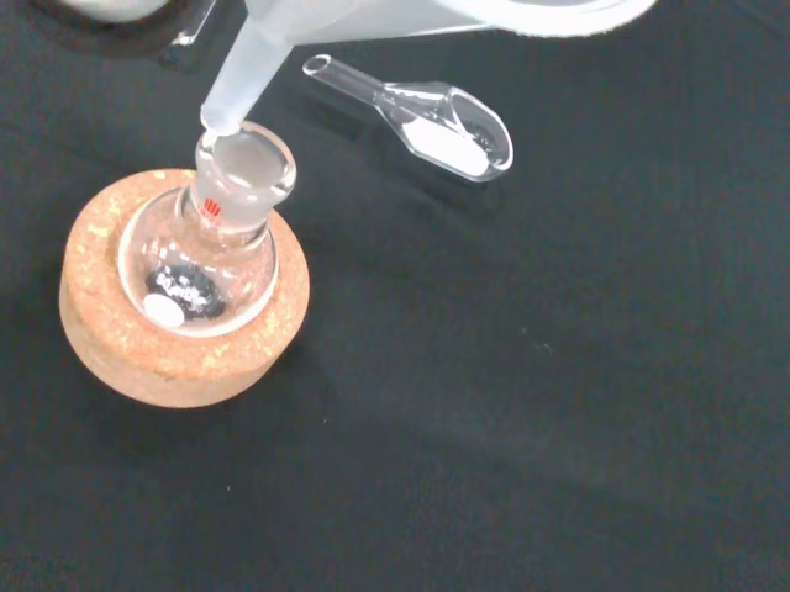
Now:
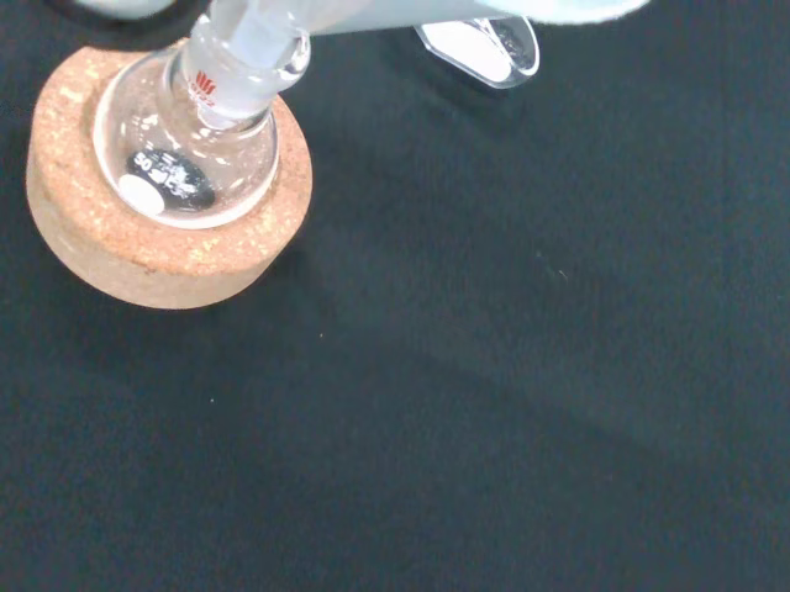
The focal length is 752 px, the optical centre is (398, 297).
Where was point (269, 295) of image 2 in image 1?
[276, 387]
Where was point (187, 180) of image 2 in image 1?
[201, 294]
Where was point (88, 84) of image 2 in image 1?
[111, 220]
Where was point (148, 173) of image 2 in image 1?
[168, 290]
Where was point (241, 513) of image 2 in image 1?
[258, 591]
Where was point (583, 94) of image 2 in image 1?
[557, 178]
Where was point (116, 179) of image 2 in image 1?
[139, 300]
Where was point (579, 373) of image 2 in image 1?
[568, 439]
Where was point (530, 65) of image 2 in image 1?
[504, 161]
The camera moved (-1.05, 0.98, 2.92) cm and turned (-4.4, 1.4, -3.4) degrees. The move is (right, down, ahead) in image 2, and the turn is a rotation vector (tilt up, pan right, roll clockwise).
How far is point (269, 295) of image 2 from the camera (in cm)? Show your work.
Same point in image 1: (276, 387)
Lens distortion: small
With the camera's turn undone = (276, 387) rotated by (4.4, -1.4, 3.4) degrees = (254, 321)
Parallax in y = 321 - 295 = 26 px
Pixels from centre = 321 - 297 = 24 px
Depth = (focal length * move down - pixels from centre * move ahead) / parallax = (752 * 0.98 - 24 * 2.92) / 26 = (736.96 - 70.08) / 26 = 666.88 / 26 = 25.6 cm
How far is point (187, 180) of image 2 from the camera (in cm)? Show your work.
Same point in image 1: (201, 294)
Lens distortion: small
With the camera's turn undone = (201, 294) rotated by (4.4, -1.4, 3.4) degrees = (183, 224)
Parallax in y = 224 - 180 = 44 px
Pixels from centre = 224 - 297 = -73 px
Depth = (focal length * move down - pixels from centre * move ahead) / parallax = (752 * 0.98 - (-73) * 2.92) / 44 = (736.96 - (-213.16)) / 44 = 950.12 / 44 = 21.6 cm
